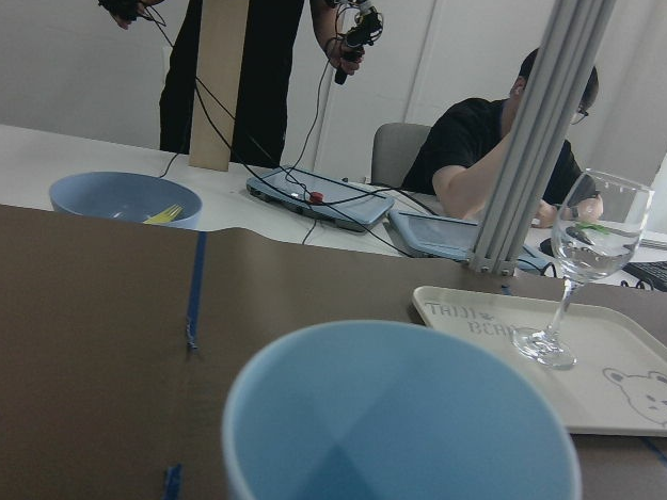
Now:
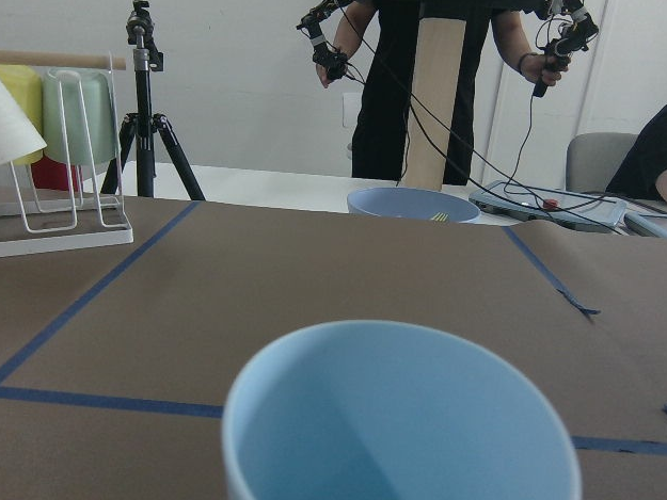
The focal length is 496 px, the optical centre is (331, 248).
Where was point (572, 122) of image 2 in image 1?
[402, 106]
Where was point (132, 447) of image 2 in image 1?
out of view
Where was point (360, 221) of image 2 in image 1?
[32, 221]
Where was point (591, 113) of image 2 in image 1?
[419, 99]
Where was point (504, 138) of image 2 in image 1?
[338, 114]
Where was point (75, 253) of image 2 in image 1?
out of view
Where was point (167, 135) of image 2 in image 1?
out of view
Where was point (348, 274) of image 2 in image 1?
out of view
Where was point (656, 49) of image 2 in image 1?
[479, 45]
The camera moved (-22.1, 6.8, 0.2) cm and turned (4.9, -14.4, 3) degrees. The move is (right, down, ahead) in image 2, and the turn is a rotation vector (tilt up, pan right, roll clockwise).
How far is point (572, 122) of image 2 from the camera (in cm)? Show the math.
In image 1: (402, 106)
Lens distortion: small
With the camera's turn undone = (402, 106) rotated by (-4.9, 14.4, -3) degrees = (527, 136)
Shift in x = 527 − 572 = -45 px
Pixels from centre = 527 − 331 = 196 px
Depth = (focal length × move right − pixels from centre × move ahead) ÷ shift = (496 × (-22.1) − 196 × 0.2) ÷ (-45) = (-10961.6 − 39.2) ÷ (-45) = -11000.8 ÷ (-45) = 244.5 cm
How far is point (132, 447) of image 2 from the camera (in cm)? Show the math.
In image 1: out of view, so can't triangulate
Estimated depth ≈ 24.6 cm
